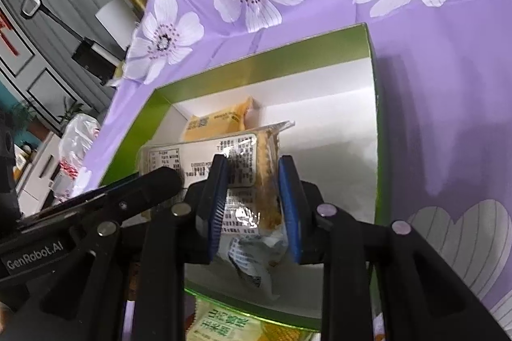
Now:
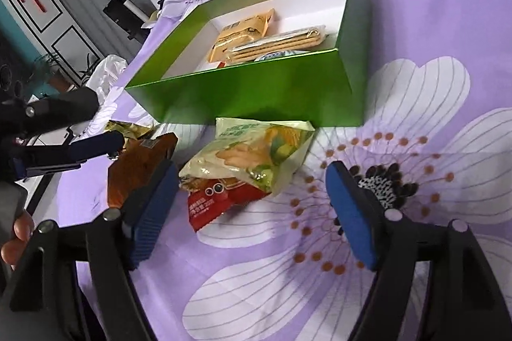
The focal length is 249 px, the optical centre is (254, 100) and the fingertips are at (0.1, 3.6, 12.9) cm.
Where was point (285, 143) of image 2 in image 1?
out of view
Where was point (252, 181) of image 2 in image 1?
out of view
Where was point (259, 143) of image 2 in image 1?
out of view
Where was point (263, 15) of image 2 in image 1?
[238, 110]
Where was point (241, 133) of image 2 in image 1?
[227, 334]
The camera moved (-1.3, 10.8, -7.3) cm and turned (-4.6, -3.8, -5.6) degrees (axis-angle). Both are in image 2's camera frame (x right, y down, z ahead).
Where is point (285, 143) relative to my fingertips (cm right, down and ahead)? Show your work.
Match in image 1: out of view, so can't triangulate
Depth ≈ 17.2 cm
Right of the camera = (x − centre x) × depth / focal length = (285 − 254) × 17.2 / 249 = 2.1 cm
Down from the camera = (y − centre y) × depth / focal length = (143 − 100) × 17.2 / 249 = 3.0 cm
From the fingertips = (right, down, depth) − fingertips = (2.1, 3.0, 17.2) − (0.1, 3.6, 12.9) = (2.0, -0.6, 4.3) cm
Would the fingertips close on that exact spot? no
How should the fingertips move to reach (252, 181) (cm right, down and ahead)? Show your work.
Match in image 1: out of view, so can't triangulate
Depth ≈ 14.2 cm
Right of the camera ≈ -0.1 cm
Down from the camera ≈ 4.8 cm
From the fingertips = (right, down, depth) − fingertips = (-0.1, 4.8, 14.2) − (0.1, 3.6, 12.9) = (-0.2, 1.2, 1.3) cm
Would the fingertips close on that exact spot? maybe
